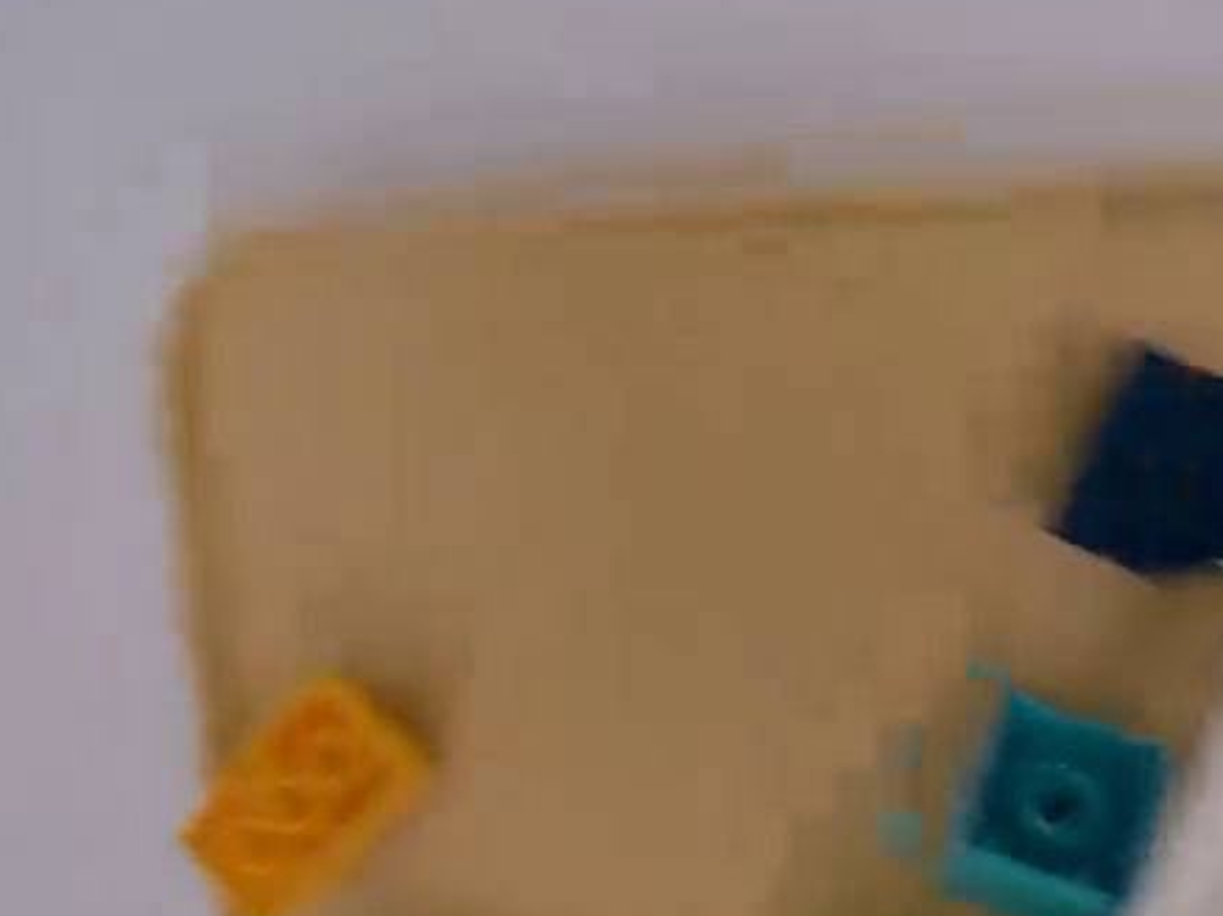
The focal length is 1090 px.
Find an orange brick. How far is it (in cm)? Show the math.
Location: (308, 800)
Opposite edges: (244, 746), (362, 865)
Size in the image = √((362 − 244)² + (865 − 746)²) = 168 px
True size ≈ 3.8 cm
Distance = focal length × true size / size in the image = 1090 × 3.8 / 168 = 24.7 cm
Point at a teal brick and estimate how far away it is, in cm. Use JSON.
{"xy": [1059, 814], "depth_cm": 18.7}
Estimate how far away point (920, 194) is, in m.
0.197
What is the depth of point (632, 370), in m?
0.222
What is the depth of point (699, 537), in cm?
22.4
